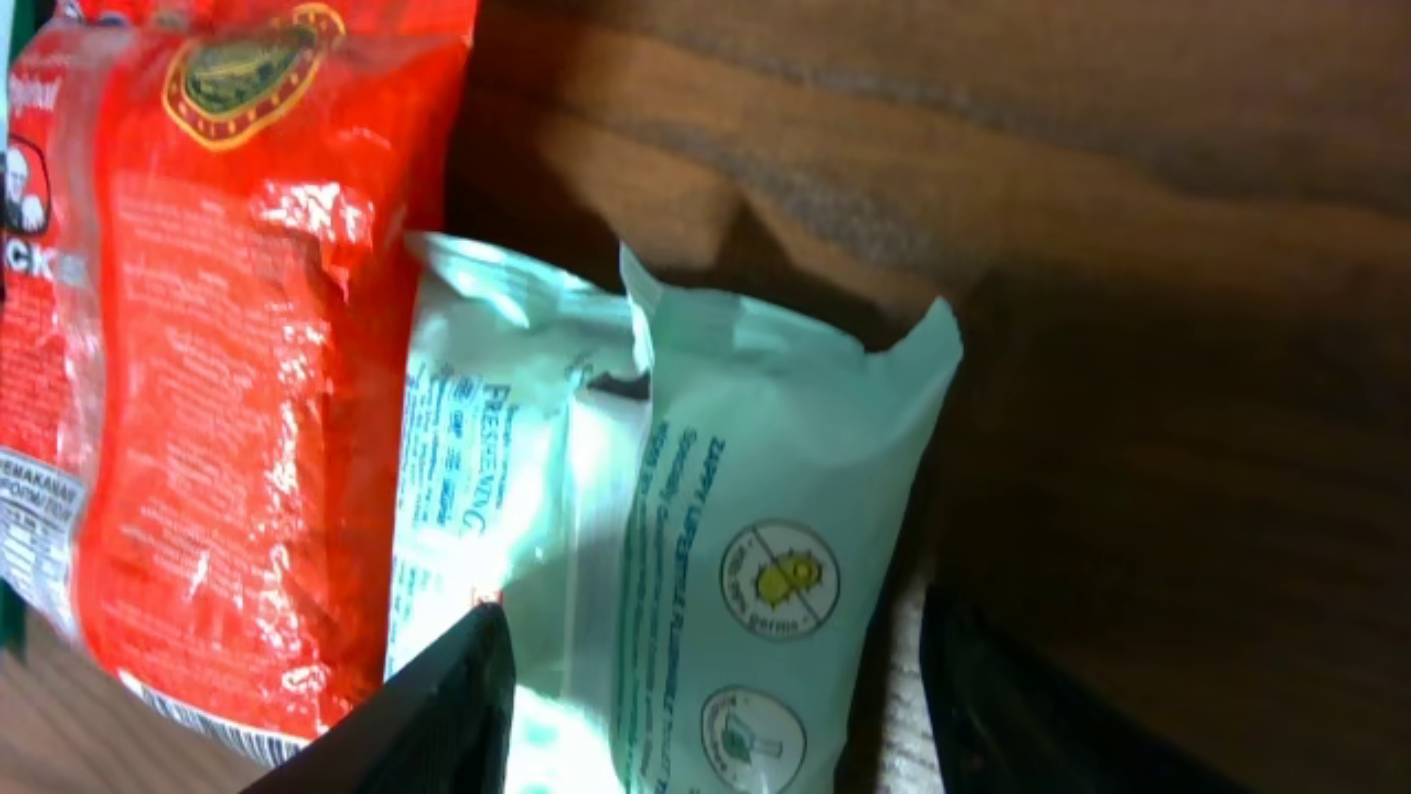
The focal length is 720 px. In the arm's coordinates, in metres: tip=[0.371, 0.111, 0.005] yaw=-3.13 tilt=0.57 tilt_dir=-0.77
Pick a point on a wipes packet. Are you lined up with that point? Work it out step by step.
Wipes packet: pixel (772, 532)
Going straight down, the gripper lands at: (697, 656)
Offset right in the picture ≈ 0.014 m
Offset up in the picture ≈ 0.021 m
Picture right, in the arm's axes = (cos(yaw), sin(yaw)) = (cos(-3.13), sin(-3.13)) = (-1.000, -0.012)
Picture up, in the arm's axes = (-sin(yaw), cos(yaw)) = (0.012, -1.000)
Move = offset right * picture right + offset up * picture up = 0.014 * (-1.000, -0.012) + 0.021 * (0.012, -1.000) = (-0.014, -0.021) m
New position = tip + move = (0.371, 0.111) + (-0.014, -0.021) = (0.357, 0.090) m
Distance to move = sqrt((-0.014)^2 + (-0.021)^2) = 0.025 m
Lined up (within 0.02 m)? 0.025 >= 0.02, so no
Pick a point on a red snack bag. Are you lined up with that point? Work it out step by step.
Red snack bag: pixel (241, 329)
Going straight down, the gripper lands at: (697, 656)
Offset right in the picture ≈ -0.063 m
Offset up in the picture ≈ 0.044 m
Picture right, in the arm's axes = (cos(yaw), sin(yaw)) = (cos(-3.13), sin(-3.13)) = (-1.000, -0.012)
Picture up, in the arm's axes = (-sin(yaw), cos(yaw)) = (0.012, -1.000)
Move = offset right * picture right + offset up * picture up = -0.063 * (-1.000, -0.012) + 0.044 * (0.012, -1.000) = (0.064, -0.043) m
New position = tip + move = (0.371, 0.111) + (0.064, -0.043) = (0.435, 0.068) m
Distance to move = sqrt(0.064^2 + (-0.043)^2) = 0.077 m
Lined up (within 0.02 m)? 0.077 >= 0.02, so no
